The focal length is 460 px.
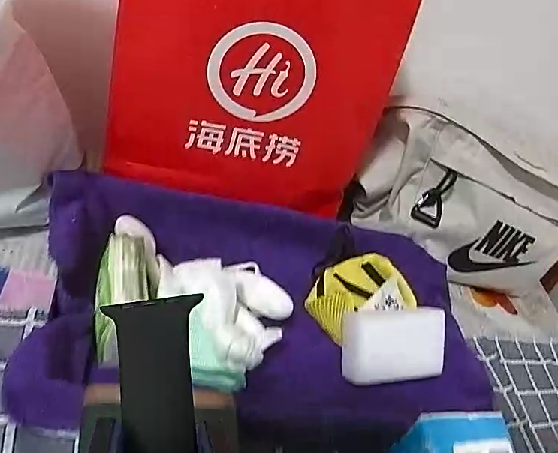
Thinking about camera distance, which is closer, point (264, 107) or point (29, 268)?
point (29, 268)

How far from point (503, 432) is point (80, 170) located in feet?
1.265

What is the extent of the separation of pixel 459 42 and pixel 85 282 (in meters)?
0.492

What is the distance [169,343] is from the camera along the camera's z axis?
0.433 ft

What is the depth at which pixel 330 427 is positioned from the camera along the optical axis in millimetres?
273

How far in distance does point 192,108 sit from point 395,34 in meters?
0.180

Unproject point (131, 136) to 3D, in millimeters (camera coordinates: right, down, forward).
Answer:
(-119, -78, 371)

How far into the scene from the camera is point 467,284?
52.3cm

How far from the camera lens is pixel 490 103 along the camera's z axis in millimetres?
560

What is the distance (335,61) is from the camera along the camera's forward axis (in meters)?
0.358

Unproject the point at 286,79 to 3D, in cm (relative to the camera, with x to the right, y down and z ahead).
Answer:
(1.1, -11.8, 36.0)

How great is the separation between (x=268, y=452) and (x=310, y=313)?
0.133 meters

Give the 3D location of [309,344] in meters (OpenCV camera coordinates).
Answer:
(0.025, 0.091, 0.355)

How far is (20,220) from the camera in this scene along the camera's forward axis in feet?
1.067

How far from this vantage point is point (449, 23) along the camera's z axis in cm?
48.4

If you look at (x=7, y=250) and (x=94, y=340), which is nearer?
(x=94, y=340)

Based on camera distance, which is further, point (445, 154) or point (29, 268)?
point (445, 154)

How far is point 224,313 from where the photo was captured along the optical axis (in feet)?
1.010

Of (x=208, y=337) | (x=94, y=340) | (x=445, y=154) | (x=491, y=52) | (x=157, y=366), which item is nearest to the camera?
(x=157, y=366)

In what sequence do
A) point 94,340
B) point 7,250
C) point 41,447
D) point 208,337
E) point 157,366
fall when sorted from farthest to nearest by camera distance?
point 7,250 > point 208,337 > point 94,340 > point 41,447 > point 157,366

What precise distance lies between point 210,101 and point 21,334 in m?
0.229

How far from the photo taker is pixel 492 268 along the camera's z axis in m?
0.505
